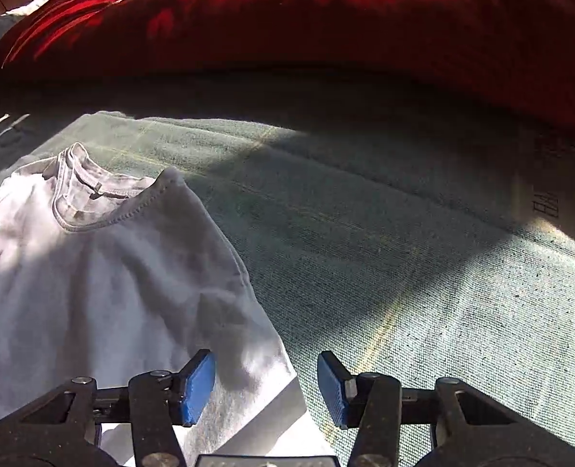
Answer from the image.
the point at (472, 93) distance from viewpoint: 295 millimeters.
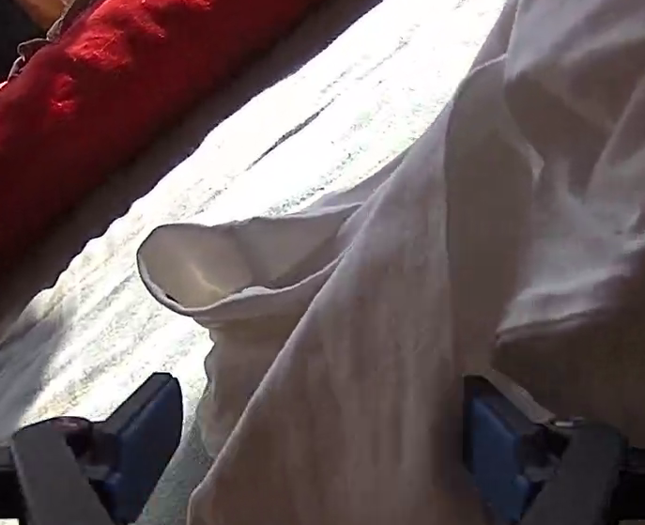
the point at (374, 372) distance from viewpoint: 151 millimeters.
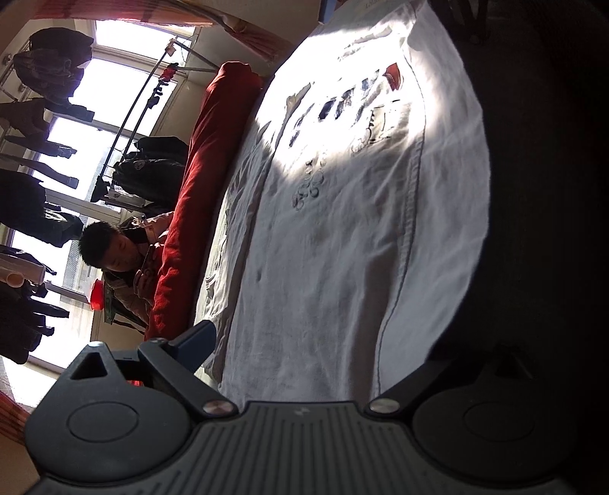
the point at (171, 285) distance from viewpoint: 706 millimeters.
